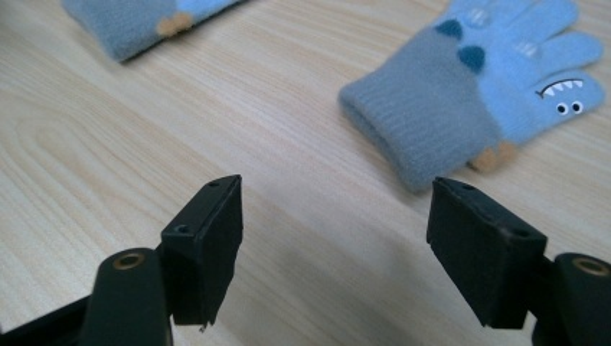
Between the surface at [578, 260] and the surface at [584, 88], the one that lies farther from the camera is the surface at [584, 88].
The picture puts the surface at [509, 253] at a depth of 6.3 cm.
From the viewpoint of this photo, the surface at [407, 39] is 16.5 cm away.
